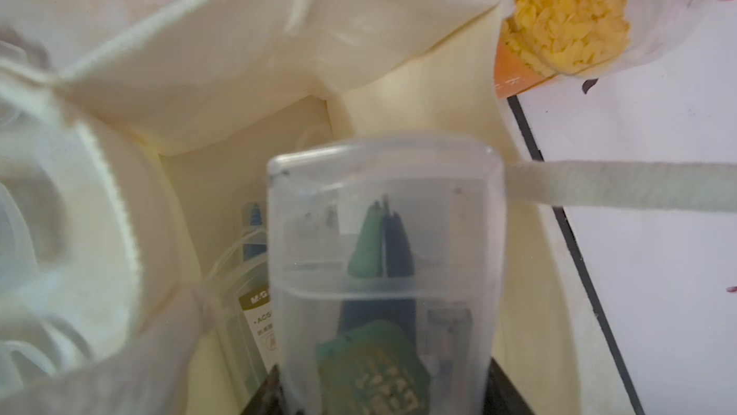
Question: How much should the hand move up or down, in its own frame, to line up with the canvas bag located at 307,25? Roughly is fine.
Answer: Jog 3 inches up.

Question: In the left-right direction, how far is the canvas bag located at 307,25 from the fingers? Roughly is fine.
Answer: Around 1 inch left.

Question: How far must the end effector move forward until its tips are level with the canvas bag located at 307,25? Roughly is fine.
Answer: Around 2 inches to go.

